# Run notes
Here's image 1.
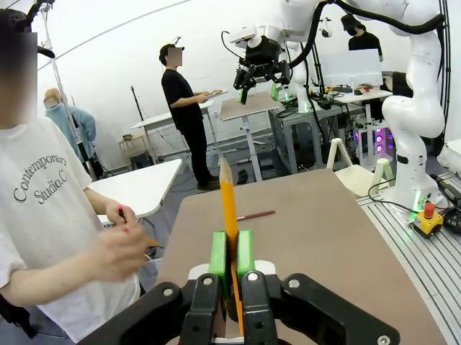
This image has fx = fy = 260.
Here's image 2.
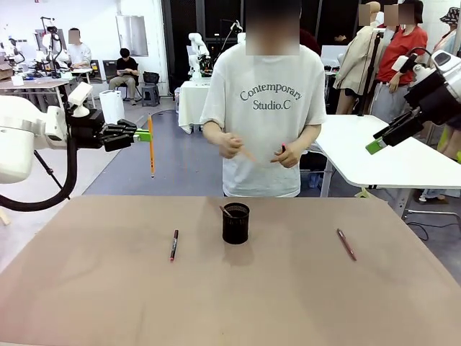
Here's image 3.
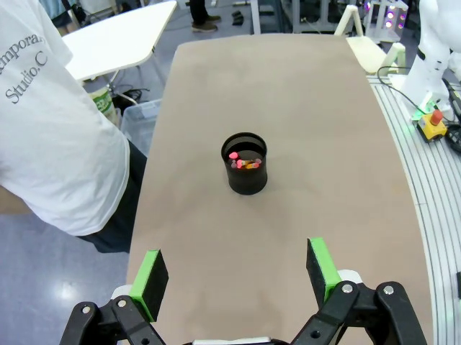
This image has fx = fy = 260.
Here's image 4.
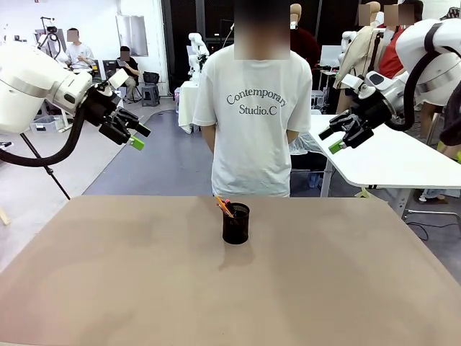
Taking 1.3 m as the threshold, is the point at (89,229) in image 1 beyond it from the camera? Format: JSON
{"result": false}
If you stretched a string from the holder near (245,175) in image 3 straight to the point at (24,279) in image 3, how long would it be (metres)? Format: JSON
{"result_m": 2.054}
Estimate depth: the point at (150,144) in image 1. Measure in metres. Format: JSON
{"result_m": 4.042}
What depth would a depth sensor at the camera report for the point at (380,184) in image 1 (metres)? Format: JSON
{"result_m": 1.017}
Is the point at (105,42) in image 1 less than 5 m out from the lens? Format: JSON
{"result": true}
